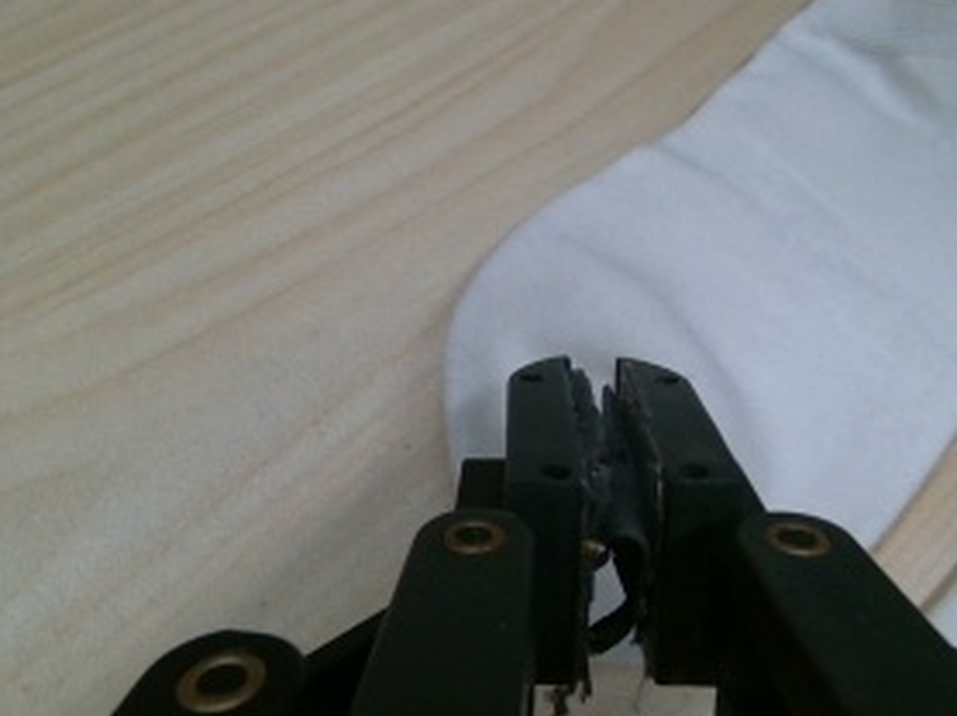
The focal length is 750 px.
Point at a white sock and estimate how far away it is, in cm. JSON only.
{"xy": [821, 253], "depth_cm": 15.4}
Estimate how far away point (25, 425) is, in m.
0.12
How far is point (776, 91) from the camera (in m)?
0.17
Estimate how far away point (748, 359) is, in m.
0.14
